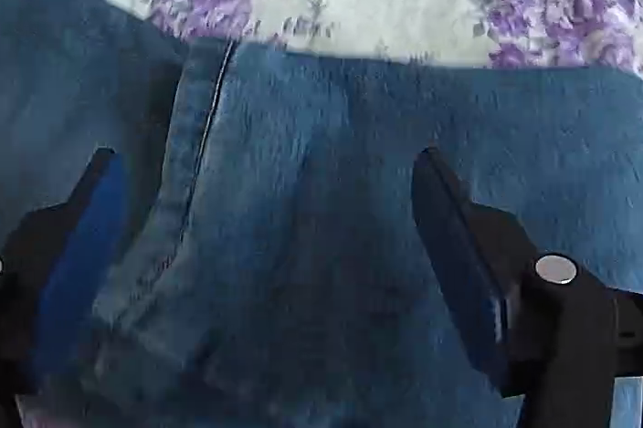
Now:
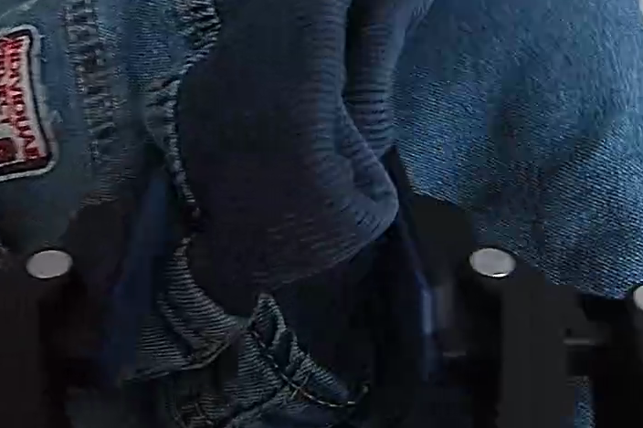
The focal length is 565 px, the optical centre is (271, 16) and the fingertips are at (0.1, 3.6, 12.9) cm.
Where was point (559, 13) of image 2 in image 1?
[633, 139]
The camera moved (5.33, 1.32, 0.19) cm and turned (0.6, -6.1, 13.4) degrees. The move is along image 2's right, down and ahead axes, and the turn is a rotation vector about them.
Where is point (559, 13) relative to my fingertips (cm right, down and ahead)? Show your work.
Match in image 1: (633, 139)
Lens distortion: too large to triangulate
Depth ≈ 11.2 cm
Right of the camera ≈ 6.3 cm
Down from the camera ≈ -0.1 cm
Offset = (right, down, depth) - fingertips = (6.3, -0.1, 11.2) - (0.1, 3.6, 12.9) = (6.2, -3.7, -1.7) cm
Between the fingers? no
